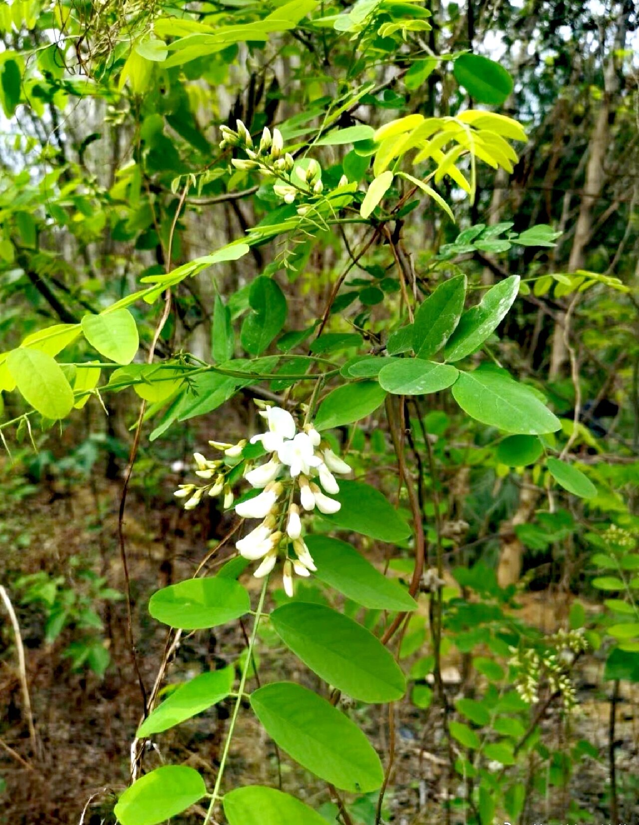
est. length of the bright green leaflet at [340, 652] (centimeters):
5.2
